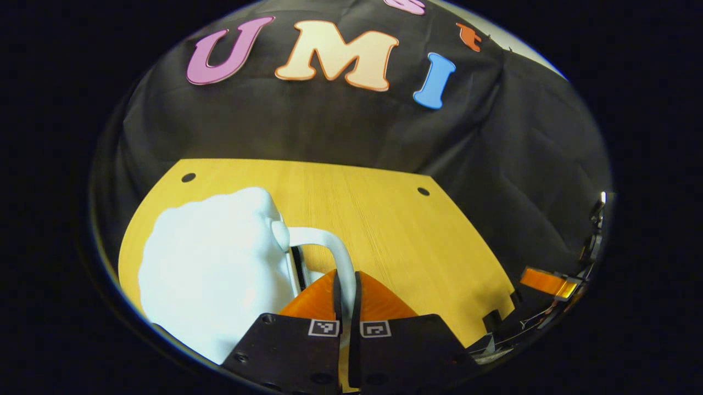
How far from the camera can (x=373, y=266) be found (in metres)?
0.34

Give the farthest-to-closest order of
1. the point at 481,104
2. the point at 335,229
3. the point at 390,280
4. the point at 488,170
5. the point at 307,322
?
the point at 488,170 → the point at 481,104 → the point at 335,229 → the point at 390,280 → the point at 307,322

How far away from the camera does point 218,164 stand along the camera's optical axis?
474 millimetres

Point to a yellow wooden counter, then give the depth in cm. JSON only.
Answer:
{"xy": [395, 230], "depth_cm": 43.8}

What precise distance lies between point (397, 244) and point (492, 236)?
772mm

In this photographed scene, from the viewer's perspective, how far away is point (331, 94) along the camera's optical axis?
434 mm

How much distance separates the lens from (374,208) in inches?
19.54

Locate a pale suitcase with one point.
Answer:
(214,274)

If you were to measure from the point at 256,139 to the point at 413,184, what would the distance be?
61.0 centimetres

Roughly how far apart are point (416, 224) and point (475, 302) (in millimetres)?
313

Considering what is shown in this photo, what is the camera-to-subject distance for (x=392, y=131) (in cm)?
58.0

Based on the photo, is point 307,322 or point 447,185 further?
point 447,185

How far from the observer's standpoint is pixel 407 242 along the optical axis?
413mm

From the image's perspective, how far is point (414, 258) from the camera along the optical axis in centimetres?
37.4

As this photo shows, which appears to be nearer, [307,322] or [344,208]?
[307,322]

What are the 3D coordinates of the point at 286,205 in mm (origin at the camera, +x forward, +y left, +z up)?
(421, 162, -13)

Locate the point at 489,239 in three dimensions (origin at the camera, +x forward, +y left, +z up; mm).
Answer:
(744, -783, -248)

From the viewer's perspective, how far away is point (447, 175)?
75.2 centimetres

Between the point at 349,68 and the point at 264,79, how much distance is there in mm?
249
